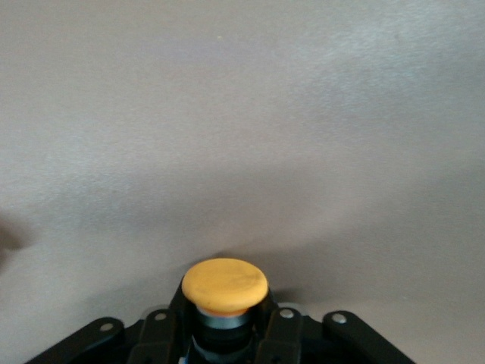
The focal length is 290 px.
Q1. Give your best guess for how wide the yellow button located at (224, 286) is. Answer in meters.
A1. Approx. 0.037 meters.

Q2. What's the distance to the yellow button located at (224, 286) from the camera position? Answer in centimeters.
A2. Approx. 12.4 centimeters.

